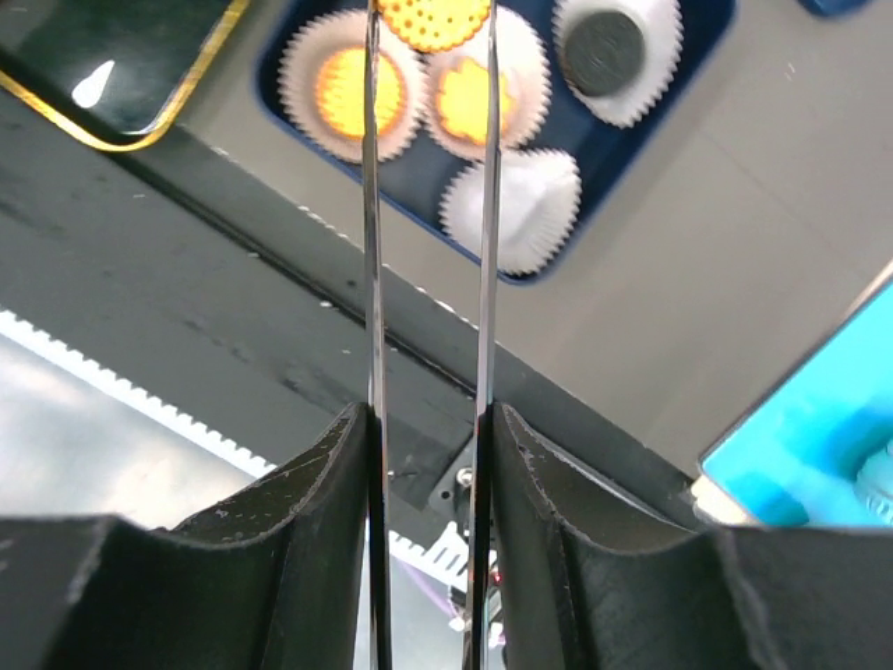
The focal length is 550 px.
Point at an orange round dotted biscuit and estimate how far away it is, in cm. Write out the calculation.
Position in the image: (433, 27)
Endpoints: (388, 26), (482, 26)
Size in the image = 482 − 388 = 94 px
True size ≈ 3.6 cm
Depth = focal length × true size ÷ size in the image = 550 × 3.6 ÷ 94 = 21.1 cm
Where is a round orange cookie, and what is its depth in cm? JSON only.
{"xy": [339, 80], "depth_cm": 30.4}
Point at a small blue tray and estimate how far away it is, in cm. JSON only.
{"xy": [413, 180], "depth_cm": 33.1}
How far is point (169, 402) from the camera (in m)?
0.354
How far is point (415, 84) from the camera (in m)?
0.295
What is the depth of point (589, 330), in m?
0.364
